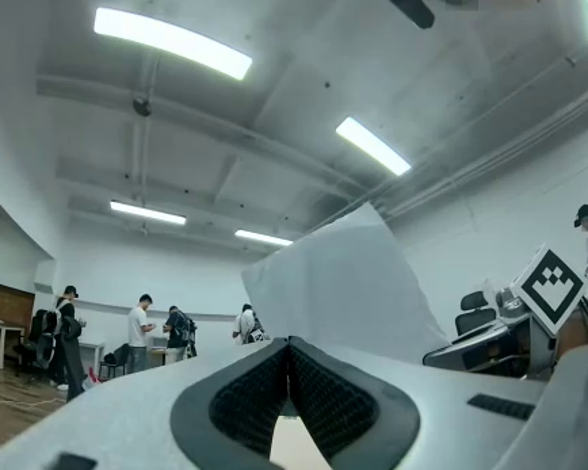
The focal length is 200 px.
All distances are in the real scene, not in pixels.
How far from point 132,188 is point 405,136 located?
14.908 feet

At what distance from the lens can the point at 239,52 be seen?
1119 millimetres

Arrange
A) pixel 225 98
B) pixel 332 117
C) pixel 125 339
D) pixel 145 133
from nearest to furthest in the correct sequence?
pixel 145 133
pixel 225 98
pixel 332 117
pixel 125 339

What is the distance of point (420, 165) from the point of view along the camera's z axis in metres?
3.093

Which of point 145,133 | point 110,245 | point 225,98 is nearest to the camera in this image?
point 145,133

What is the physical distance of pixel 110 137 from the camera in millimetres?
2116

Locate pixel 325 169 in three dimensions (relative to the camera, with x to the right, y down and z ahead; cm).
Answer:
(50.0, -101.3, 309.8)

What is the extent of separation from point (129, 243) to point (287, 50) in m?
4.324

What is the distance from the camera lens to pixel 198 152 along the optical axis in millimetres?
2704

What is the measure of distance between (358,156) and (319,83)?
1398 millimetres

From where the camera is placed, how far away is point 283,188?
3.659 metres

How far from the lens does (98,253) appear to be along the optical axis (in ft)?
9.982

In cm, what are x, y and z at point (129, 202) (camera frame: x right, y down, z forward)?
(-276.3, -56.2, 283.6)

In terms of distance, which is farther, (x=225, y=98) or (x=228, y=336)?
(x=228, y=336)

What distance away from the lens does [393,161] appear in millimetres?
2259

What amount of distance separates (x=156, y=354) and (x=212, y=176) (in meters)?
3.488

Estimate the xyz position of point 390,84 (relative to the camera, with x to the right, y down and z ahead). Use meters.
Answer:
(1.237, -1.891, 2.127)

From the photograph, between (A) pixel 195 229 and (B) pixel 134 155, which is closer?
(B) pixel 134 155

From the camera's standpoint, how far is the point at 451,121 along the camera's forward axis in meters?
2.552

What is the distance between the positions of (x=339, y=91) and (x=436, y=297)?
330.9 centimetres

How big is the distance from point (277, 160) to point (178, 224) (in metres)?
2.595

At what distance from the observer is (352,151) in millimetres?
3091

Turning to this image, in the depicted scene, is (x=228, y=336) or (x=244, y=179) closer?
(x=244, y=179)
